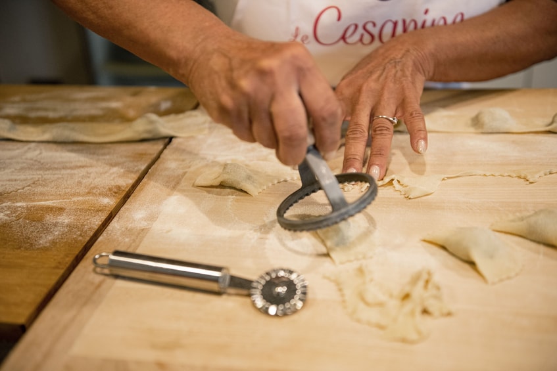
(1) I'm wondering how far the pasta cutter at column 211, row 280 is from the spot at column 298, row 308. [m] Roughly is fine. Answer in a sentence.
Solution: Measured point to point, the spot at column 298, row 308 and the pasta cutter at column 211, row 280 are 0.07 metres apart.
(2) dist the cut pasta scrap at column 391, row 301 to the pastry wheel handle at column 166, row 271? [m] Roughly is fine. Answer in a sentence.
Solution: In the real scene, the cut pasta scrap at column 391, row 301 and the pastry wheel handle at column 166, row 271 are separated by 0.17 metres, point to point.
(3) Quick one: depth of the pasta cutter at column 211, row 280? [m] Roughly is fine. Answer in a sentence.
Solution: The camera sees the pasta cutter at column 211, row 280 at a depth of 0.50 metres.
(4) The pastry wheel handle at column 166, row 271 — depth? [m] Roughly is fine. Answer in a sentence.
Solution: By my estimate, the pastry wheel handle at column 166, row 271 is 0.50 metres from the camera.
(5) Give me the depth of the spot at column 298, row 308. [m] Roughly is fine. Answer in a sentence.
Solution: The camera depth at the spot at column 298, row 308 is 0.49 metres.
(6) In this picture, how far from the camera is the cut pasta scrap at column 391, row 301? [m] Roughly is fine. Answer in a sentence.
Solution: In this image, the depth of the cut pasta scrap at column 391, row 301 is roughly 0.49 metres.
